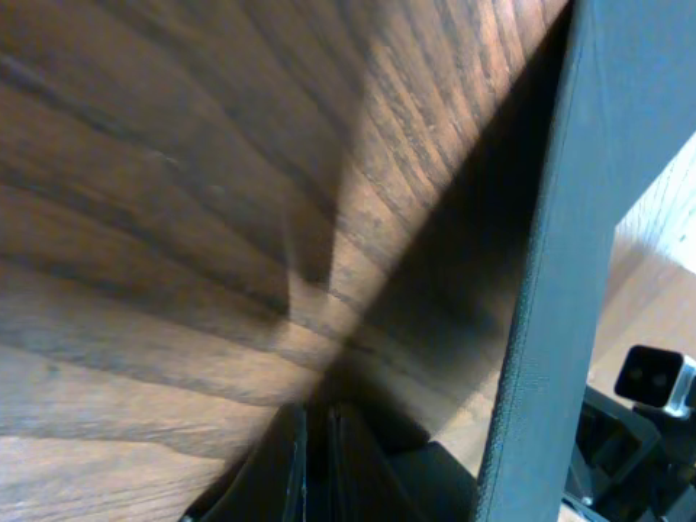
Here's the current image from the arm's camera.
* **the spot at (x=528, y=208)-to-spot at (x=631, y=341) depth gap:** 72.1 centimeters
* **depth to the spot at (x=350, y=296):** 12.2 centimeters
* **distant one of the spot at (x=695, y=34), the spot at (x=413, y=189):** The spot at (x=695, y=34)
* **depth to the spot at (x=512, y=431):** 10.5 centimeters
